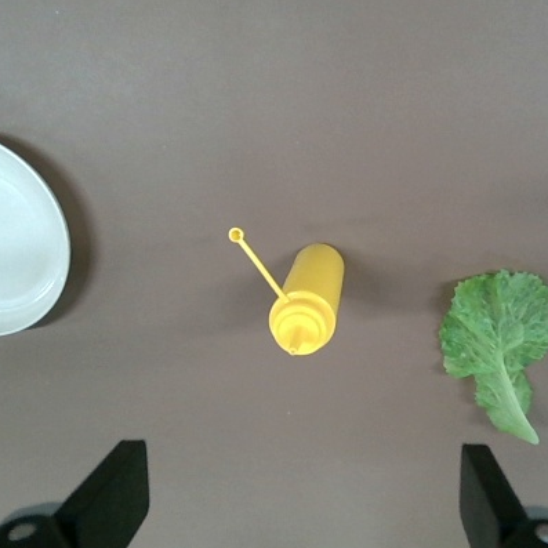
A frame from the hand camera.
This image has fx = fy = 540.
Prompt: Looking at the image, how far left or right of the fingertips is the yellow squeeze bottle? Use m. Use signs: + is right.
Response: -0.015

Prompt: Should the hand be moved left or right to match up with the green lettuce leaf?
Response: right

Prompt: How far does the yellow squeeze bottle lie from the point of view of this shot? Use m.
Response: 0.363

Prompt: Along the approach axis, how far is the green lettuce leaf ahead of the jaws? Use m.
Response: 0.326

